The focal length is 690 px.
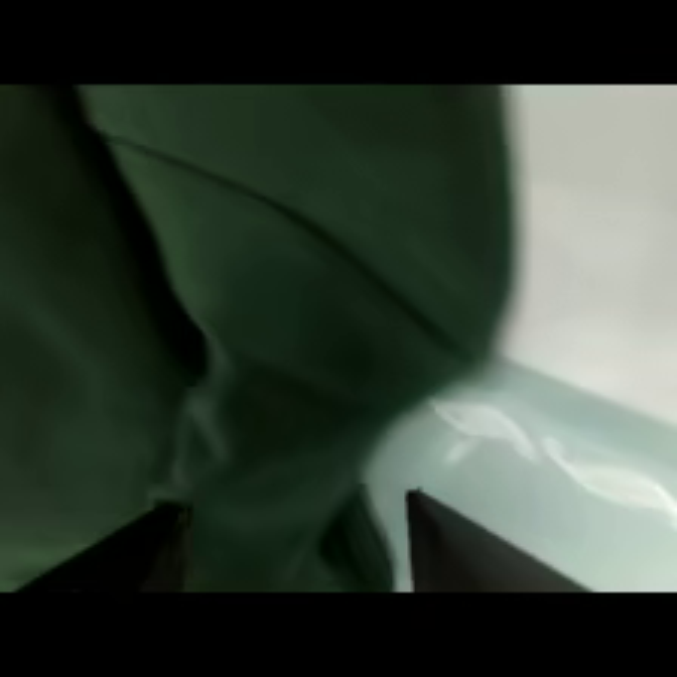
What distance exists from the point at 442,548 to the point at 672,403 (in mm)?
58

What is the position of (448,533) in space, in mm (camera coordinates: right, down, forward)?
(36, 37, 161)

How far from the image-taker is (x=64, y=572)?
13.9 cm

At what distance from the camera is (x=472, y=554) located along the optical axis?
149 mm

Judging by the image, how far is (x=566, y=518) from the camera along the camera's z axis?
169 mm

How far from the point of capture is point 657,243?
13.1 cm

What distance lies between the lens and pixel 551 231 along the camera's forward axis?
0.14 meters

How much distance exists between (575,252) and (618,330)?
1.8cm

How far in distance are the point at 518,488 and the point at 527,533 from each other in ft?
0.04

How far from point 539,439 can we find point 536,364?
0.02m

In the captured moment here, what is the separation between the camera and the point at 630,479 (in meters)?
0.15

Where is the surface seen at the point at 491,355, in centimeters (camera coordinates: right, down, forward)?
(4.8, -0.5, 16.8)

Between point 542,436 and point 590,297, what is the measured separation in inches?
1.48

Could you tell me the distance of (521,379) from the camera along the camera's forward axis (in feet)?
0.54

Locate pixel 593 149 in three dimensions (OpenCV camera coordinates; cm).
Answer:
(5.7, -4.3, 13.2)

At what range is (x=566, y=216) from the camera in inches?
5.55

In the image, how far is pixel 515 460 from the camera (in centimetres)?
17.4

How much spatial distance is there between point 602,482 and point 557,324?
0.126 ft

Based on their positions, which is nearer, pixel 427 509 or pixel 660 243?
pixel 660 243
